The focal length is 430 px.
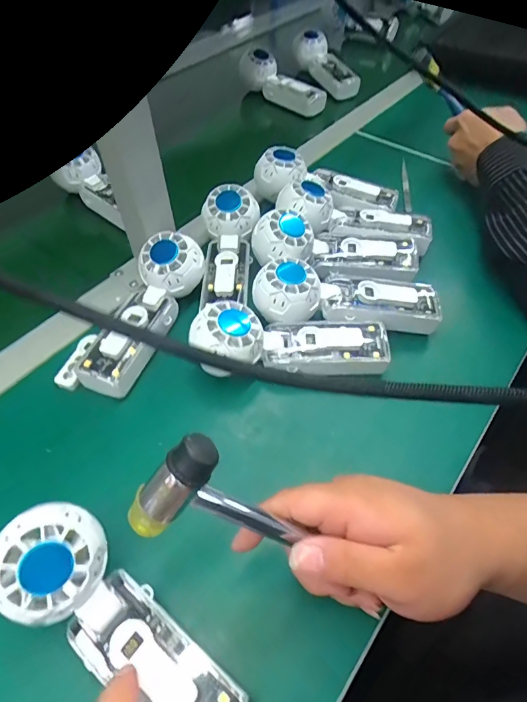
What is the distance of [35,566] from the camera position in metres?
0.239

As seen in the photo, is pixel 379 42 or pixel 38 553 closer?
pixel 38 553

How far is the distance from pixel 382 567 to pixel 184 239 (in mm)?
323

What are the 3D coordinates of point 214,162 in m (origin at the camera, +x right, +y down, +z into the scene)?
(-0.096, -0.366, 0.827)

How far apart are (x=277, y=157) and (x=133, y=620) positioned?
475 millimetres

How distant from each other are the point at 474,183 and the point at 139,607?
55.5 centimetres

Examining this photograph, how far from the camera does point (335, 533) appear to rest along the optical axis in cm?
24.3

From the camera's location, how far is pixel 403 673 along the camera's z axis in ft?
1.044

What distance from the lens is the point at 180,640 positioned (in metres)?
0.247

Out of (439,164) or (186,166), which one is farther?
(186,166)

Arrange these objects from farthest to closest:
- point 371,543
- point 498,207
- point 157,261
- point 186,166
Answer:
point 186,166, point 498,207, point 157,261, point 371,543

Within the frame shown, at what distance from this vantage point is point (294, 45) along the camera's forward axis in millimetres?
778

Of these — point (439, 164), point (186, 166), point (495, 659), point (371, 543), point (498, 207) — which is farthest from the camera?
point (186, 166)

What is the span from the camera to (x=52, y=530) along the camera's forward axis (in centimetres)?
25.0

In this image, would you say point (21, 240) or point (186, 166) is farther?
point (186, 166)

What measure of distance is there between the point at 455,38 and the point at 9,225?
2.470 ft

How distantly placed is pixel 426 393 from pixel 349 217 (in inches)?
15.10

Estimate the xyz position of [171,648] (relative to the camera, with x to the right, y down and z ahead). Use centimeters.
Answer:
(-5.3, 17.3, 24.8)

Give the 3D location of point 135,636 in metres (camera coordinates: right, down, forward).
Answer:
(-0.074, 0.166, 0.248)

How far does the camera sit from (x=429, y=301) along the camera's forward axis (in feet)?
1.315

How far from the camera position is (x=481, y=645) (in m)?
0.317

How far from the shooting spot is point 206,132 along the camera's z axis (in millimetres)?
808

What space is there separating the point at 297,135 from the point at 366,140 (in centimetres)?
14.6
